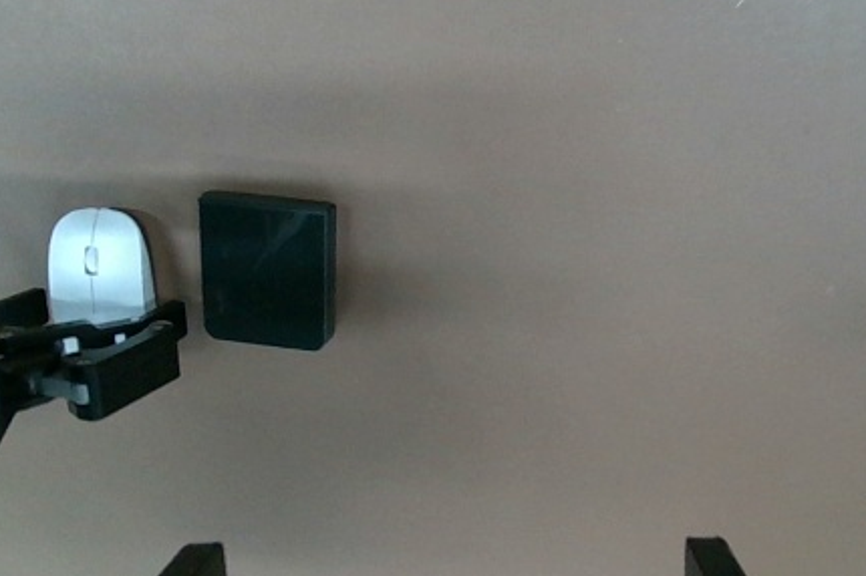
<question>Would a coin placed midway between the phone and the mouse be on the right of the mouse in the photo? Answer in JSON.</question>
<answer>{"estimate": "yes"}</answer>
<question>If I put my fingers on the left side of the phone, from the camera's view, are they between the phone and the mouse? Answer in JSON.</question>
<answer>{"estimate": "yes"}</answer>
